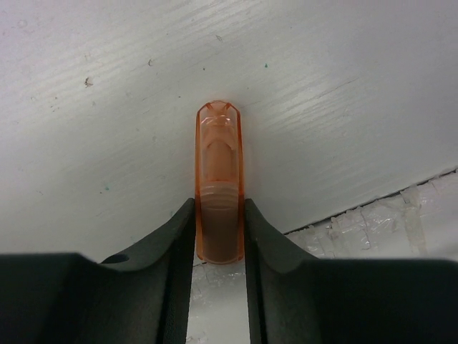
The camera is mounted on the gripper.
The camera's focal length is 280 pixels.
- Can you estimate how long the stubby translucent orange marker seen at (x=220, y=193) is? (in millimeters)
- 83 millimeters, roughly.
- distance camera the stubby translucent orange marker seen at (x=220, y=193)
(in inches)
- Looks like 5.3 inches.
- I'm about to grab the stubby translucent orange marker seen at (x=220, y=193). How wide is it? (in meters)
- Around 0.024 meters across.
